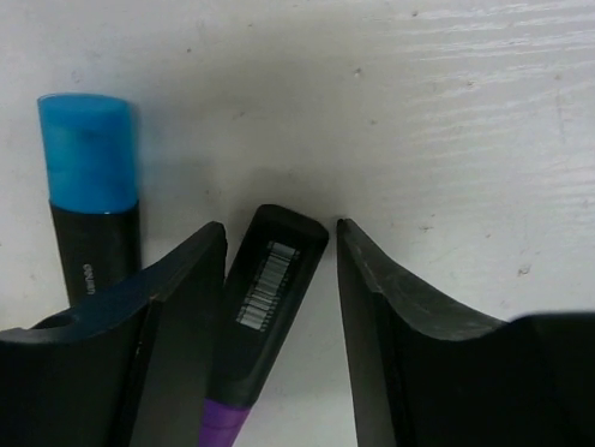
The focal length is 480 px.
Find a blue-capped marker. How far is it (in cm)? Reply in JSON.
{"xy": [88, 132], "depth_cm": 12.9}
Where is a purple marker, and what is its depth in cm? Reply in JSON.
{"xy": [283, 246], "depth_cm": 14.4}
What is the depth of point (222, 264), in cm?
13.2
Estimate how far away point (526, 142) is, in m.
0.132
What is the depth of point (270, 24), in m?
0.127
